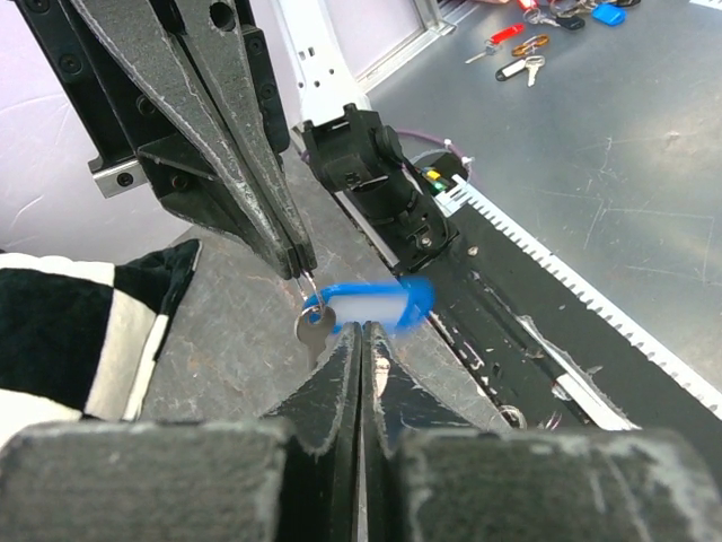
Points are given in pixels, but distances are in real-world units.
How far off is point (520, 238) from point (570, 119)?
0.554ft

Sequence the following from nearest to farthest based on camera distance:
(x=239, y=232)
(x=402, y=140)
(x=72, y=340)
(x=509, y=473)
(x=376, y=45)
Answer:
(x=509, y=473) → (x=239, y=232) → (x=72, y=340) → (x=402, y=140) → (x=376, y=45)

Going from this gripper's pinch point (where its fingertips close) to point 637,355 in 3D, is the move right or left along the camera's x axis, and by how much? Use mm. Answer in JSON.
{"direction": "right", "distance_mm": 217}

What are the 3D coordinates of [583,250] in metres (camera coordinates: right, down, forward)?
(0.207, -0.019, 0.450)

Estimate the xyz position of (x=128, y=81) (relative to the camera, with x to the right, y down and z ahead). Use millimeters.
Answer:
(-78, -63, 163)

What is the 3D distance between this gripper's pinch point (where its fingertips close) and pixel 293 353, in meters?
0.408

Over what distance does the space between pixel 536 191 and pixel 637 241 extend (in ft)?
0.386

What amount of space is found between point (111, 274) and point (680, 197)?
0.655m

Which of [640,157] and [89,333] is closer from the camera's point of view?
[640,157]

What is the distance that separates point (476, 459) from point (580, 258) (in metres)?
0.460

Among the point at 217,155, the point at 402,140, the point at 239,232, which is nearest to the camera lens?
the point at 217,155

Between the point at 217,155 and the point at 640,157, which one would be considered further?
the point at 640,157

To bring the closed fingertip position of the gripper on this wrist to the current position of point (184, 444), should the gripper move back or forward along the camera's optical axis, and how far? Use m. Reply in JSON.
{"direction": "back", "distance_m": 0.116}

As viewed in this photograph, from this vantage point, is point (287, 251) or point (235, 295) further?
point (235, 295)

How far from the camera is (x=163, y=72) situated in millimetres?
141

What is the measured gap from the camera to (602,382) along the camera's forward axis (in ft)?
1.244

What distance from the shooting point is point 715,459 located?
0.320 metres

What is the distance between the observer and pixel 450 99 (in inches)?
26.14

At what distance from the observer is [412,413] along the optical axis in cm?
8.3

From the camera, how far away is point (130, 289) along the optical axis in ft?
2.120

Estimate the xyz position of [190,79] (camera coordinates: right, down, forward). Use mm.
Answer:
(-50, -56, 143)

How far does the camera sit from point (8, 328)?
0.525 metres

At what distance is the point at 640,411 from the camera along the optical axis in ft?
1.167

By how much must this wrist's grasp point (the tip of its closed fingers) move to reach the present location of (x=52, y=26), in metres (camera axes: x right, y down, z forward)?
(-0.096, -0.095, 0.002)

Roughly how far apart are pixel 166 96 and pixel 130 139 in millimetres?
41

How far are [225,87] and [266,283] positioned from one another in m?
0.496

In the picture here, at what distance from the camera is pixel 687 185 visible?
0.438m
